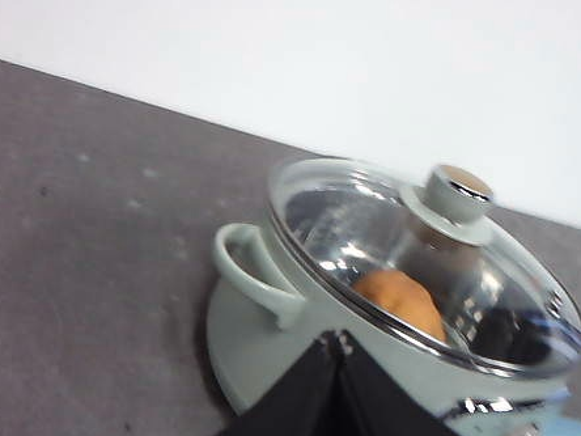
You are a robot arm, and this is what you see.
nearer to lens (the potato seen at (401, 297) / point (316, 393)): Point (316, 393)
sensor-to-point (60, 198) distance: 54.1 cm
less depth (point (115, 155) vs point (7, 330)): Point (7, 330)
point (297, 399) depth (from camera): 9.7 cm
3D dist point (559, 190) to the potato seen at (401, 297): 80.4 cm
depth of point (104, 210): 55.1 cm
point (559, 190) camera distance: 108.6 cm
